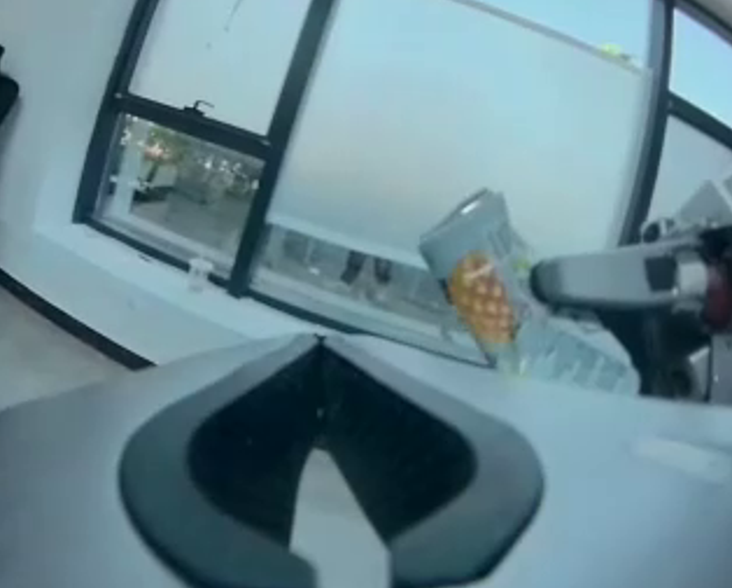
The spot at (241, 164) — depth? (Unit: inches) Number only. 53.0
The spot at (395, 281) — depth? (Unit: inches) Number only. 61.0
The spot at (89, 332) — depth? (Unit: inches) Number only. 50.0
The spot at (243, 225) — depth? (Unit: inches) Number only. 56.1
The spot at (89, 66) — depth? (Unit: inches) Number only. 38.2
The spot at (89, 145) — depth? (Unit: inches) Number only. 47.6
